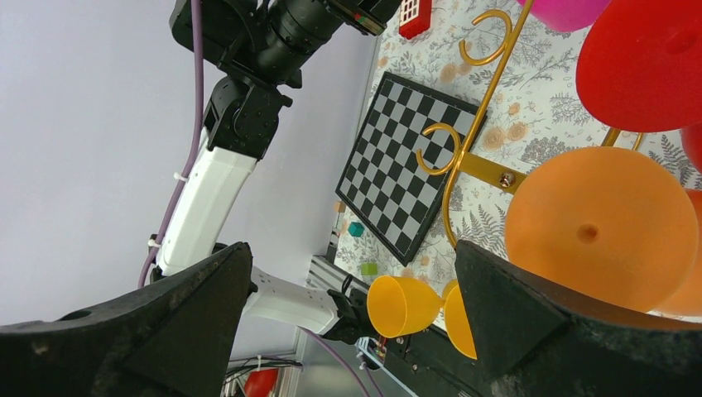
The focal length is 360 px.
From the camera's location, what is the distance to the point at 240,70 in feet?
1.113

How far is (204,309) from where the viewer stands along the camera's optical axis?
0.103 meters

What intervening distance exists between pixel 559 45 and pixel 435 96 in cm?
21.8

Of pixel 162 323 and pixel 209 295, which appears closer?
pixel 162 323

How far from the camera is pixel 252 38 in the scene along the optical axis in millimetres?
325

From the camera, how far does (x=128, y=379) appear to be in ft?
0.226

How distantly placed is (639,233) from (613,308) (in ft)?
0.277

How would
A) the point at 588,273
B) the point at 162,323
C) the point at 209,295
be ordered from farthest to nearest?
the point at 588,273, the point at 209,295, the point at 162,323

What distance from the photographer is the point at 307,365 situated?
94.8 centimetres

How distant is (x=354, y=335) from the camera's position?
671mm

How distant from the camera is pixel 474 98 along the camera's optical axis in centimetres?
63.2

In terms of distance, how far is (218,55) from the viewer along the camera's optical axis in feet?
1.078

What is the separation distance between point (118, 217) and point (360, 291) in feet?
1.731

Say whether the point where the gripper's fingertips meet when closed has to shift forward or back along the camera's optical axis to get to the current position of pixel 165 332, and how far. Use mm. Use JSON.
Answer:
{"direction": "back", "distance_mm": 68}

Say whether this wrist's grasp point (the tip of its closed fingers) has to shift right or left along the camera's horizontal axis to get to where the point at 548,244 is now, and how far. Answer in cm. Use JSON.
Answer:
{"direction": "right", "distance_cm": 9.3}

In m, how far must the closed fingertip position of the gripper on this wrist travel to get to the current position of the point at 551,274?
0.095

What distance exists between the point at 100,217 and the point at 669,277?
847 mm

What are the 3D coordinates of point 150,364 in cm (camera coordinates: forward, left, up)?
(7.6, 4.4, -3.5)

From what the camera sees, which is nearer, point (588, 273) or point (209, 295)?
point (209, 295)

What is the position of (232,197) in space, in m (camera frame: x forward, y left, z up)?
(0.404, 0.138, 0.006)

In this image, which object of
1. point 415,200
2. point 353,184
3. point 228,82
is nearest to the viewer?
point 228,82

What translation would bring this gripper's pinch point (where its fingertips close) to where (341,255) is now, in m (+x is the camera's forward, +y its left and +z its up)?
(0.747, 0.031, -0.115)

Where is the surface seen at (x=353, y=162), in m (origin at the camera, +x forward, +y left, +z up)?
(0.869, 0.003, 0.097)

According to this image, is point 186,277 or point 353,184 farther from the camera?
point 353,184

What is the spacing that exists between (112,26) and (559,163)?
799 mm

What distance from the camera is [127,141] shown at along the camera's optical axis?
2.321 ft

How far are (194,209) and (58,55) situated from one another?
49.8 cm
